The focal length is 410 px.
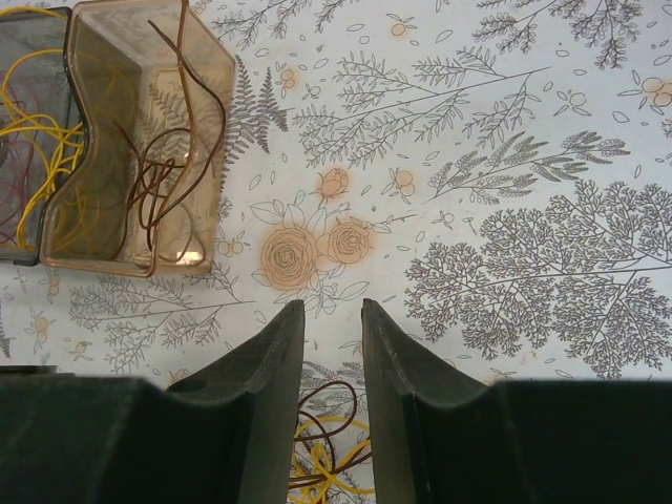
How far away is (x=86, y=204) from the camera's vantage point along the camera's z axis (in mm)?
272

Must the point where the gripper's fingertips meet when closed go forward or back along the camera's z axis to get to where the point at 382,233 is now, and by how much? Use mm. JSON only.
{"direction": "forward", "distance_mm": 106}

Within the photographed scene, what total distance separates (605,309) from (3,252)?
0.365 metres

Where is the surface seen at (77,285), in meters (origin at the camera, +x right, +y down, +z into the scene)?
(-0.199, 0.022, 0.314)

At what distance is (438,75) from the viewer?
0.253 m

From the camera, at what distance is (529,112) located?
23.8cm

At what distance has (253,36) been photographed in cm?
28.9

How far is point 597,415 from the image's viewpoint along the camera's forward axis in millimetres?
32

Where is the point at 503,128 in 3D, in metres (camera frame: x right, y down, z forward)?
(0.098, -0.075, 0.241)

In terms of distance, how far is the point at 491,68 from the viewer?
245mm

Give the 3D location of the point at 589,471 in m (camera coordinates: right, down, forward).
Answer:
(0.018, 0.016, 0.030)

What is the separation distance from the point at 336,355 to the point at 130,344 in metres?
0.155

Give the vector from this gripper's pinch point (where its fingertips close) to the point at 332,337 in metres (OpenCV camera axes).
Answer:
(-0.001, 0.032, 0.110)

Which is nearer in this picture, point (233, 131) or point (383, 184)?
point (383, 184)

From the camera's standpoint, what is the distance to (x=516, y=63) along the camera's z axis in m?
0.242

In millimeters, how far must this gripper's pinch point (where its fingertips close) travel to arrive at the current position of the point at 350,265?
111

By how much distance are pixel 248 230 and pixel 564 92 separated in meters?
0.210

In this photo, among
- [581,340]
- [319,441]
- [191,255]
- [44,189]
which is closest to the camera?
[581,340]

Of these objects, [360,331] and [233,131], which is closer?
[360,331]

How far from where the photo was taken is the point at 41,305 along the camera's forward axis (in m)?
0.322

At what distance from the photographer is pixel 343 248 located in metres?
0.261

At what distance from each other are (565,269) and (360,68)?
17.5cm

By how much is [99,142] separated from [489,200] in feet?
0.828

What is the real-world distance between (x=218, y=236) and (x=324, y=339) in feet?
0.335

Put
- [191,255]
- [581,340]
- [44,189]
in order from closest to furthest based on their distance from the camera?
[581,340], [191,255], [44,189]

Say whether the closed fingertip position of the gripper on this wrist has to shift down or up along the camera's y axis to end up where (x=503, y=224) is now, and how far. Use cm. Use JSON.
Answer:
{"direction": "up", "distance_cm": 3.8}

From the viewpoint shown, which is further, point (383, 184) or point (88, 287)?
point (88, 287)
